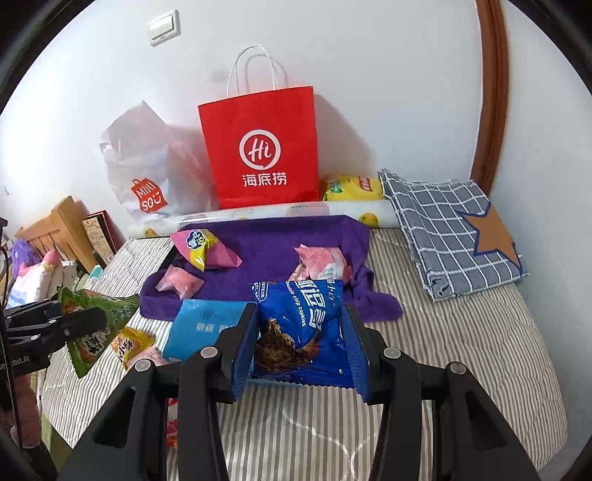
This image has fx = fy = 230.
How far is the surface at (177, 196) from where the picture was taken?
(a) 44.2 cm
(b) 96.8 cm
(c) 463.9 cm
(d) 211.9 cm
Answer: a
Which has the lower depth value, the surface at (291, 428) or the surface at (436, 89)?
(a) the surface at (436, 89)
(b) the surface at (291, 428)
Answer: b
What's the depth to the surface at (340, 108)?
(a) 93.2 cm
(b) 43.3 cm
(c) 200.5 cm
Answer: b
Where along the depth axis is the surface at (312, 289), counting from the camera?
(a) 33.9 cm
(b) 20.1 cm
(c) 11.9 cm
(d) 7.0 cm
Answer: c
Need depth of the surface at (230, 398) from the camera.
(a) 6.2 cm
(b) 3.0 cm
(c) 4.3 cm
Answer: a
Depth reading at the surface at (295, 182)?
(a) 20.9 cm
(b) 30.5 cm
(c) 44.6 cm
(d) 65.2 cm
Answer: c
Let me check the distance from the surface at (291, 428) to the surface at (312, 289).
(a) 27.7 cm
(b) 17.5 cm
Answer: b
